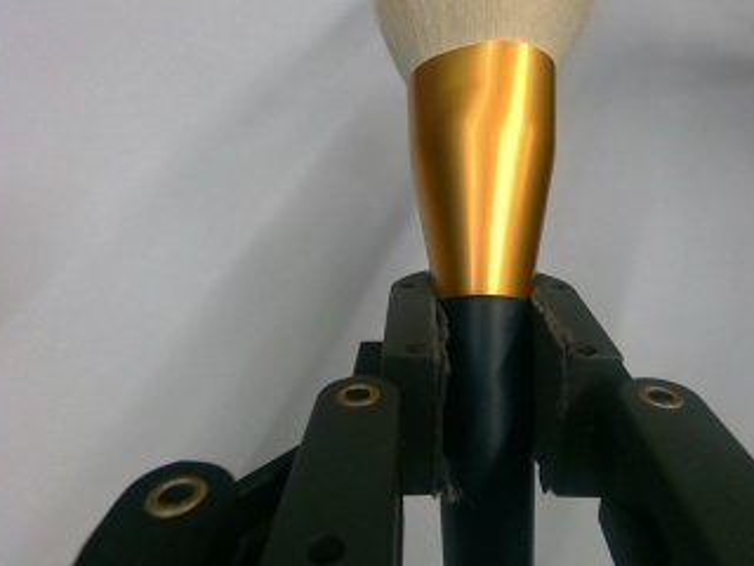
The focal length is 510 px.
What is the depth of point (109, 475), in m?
0.148
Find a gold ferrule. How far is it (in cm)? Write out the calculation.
Pixel: (484, 86)
Endpoints: (481, 43), (481, 293)
Apparent size = 293 - 43 = 250 px
Real size ~ 3.7 cm
Depth = focal length * real size / apparent size = 510 * 3.7 / 250 = 7.5 cm
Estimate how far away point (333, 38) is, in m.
0.278
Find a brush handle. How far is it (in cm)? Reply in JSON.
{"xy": [486, 501], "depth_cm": 7.7}
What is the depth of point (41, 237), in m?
0.193
